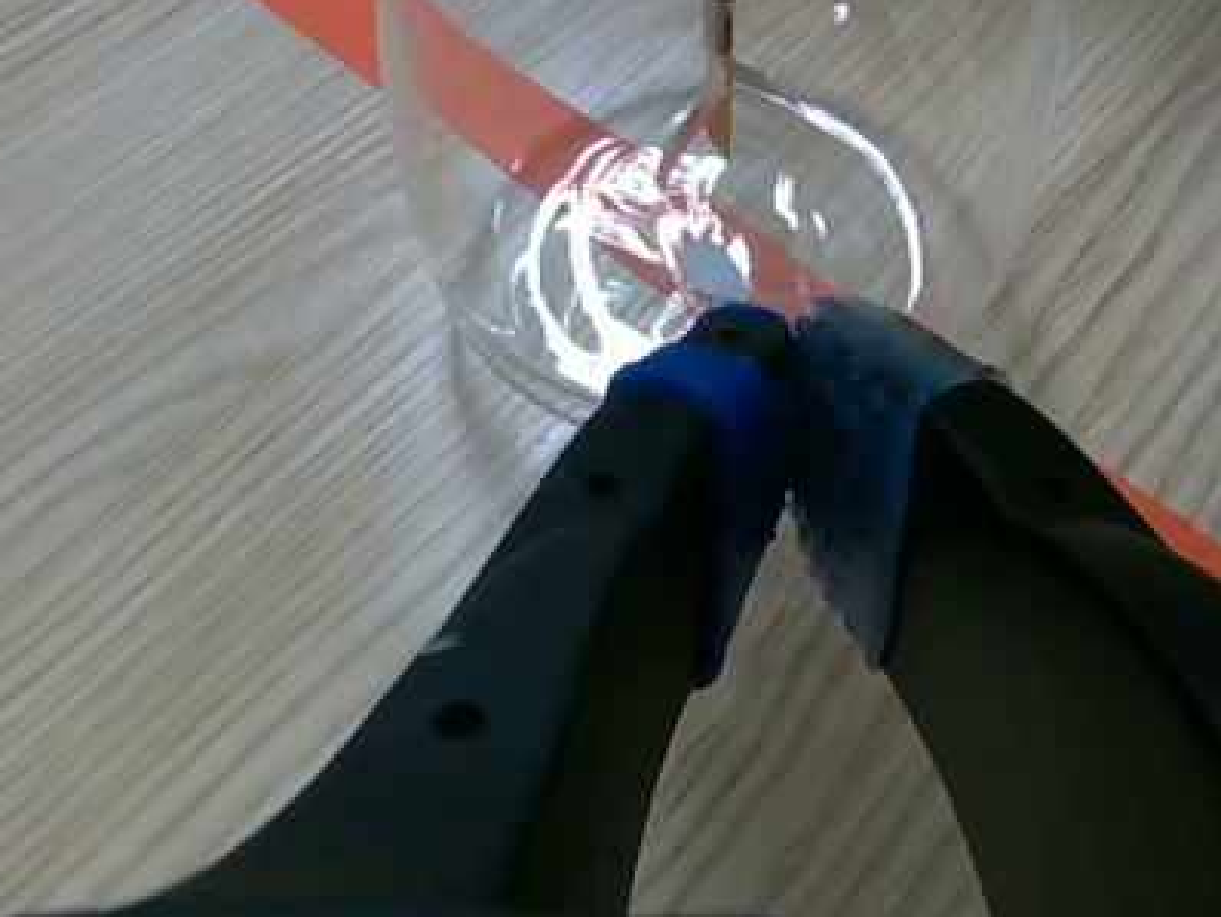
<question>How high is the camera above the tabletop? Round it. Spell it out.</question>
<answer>Seventeen centimetres.</answer>
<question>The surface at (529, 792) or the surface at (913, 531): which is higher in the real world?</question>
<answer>The surface at (529, 792).</answer>
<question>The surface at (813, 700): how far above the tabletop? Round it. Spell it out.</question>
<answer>Zero centimetres.</answer>
